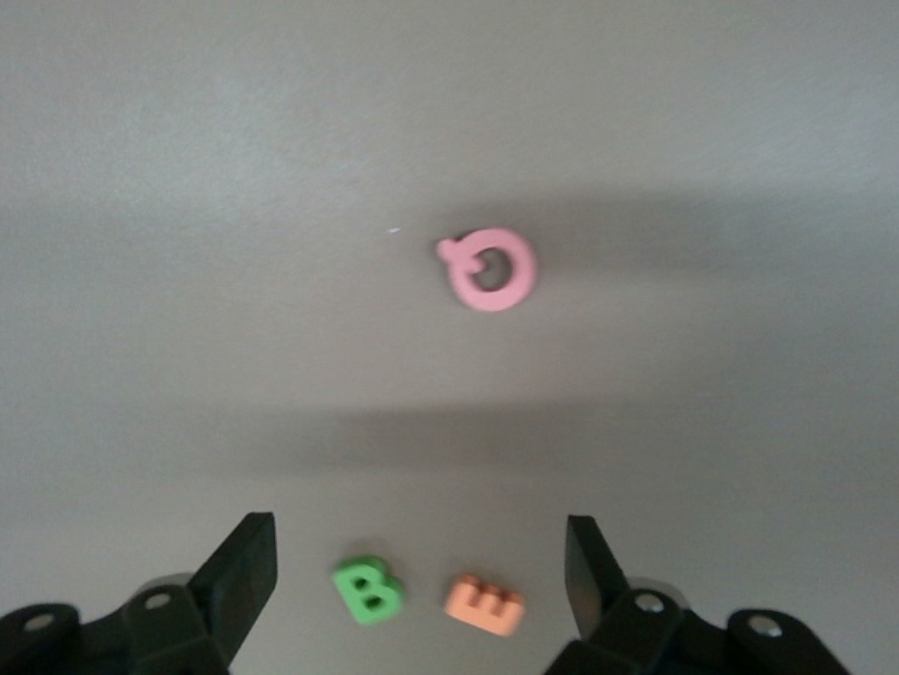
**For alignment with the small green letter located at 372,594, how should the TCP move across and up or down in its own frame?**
left 2.8 cm, down 6.5 cm

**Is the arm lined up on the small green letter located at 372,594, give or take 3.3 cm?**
no

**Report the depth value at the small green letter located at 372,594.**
25.8 cm

